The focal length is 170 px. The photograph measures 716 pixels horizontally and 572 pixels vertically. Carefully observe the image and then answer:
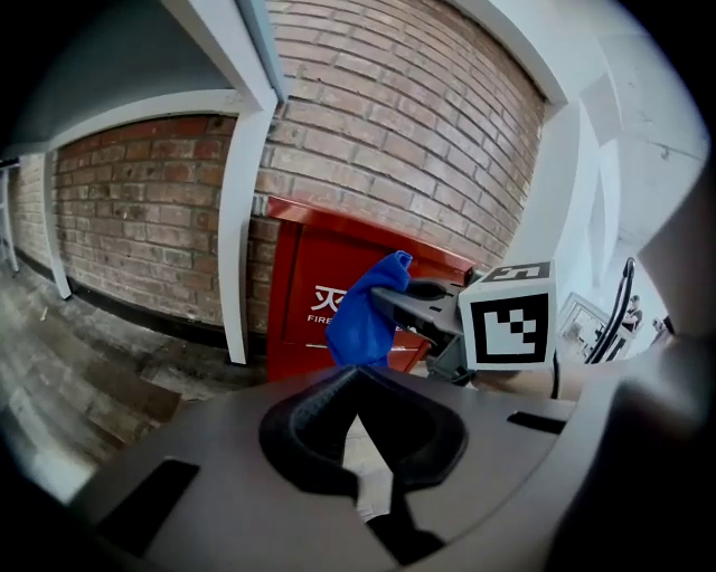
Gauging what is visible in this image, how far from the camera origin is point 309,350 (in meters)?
0.282

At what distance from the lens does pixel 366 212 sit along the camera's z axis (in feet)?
1.364

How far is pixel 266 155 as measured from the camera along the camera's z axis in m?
0.300

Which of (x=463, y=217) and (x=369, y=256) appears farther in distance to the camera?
(x=463, y=217)

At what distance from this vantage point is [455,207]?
459 millimetres

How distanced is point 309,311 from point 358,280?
88mm

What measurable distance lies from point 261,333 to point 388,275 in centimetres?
50.3

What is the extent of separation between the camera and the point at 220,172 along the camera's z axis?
28.7 centimetres

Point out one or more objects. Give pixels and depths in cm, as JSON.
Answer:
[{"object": "box", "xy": [303, 301], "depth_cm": 23.3}, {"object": "cloth", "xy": [364, 313], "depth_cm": 21.8}, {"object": "white table leg", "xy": [241, 222], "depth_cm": 29.7}]

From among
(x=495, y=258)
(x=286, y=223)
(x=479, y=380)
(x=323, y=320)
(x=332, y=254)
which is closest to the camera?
(x=479, y=380)

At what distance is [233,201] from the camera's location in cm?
27.1

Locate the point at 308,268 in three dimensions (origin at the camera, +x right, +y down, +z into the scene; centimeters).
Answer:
(-6.4, -2.0, 21.2)

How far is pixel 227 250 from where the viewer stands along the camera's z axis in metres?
0.310

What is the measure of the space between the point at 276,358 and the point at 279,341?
0.149 ft

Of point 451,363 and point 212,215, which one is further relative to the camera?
point 212,215

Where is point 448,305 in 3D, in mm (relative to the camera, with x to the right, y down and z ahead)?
(88, 21, 153)

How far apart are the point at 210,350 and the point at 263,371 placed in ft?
0.693

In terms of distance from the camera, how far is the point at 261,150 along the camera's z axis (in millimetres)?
269
